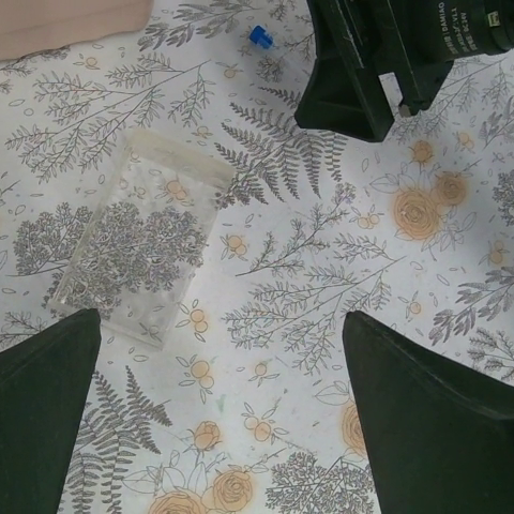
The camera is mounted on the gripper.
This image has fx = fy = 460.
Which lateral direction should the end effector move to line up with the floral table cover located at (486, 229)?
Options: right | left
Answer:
right
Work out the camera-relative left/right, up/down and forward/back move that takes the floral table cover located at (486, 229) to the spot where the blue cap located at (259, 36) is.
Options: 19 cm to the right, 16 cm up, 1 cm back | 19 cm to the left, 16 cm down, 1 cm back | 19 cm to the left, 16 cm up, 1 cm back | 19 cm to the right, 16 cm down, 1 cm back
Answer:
19 cm to the left, 16 cm up, 1 cm back
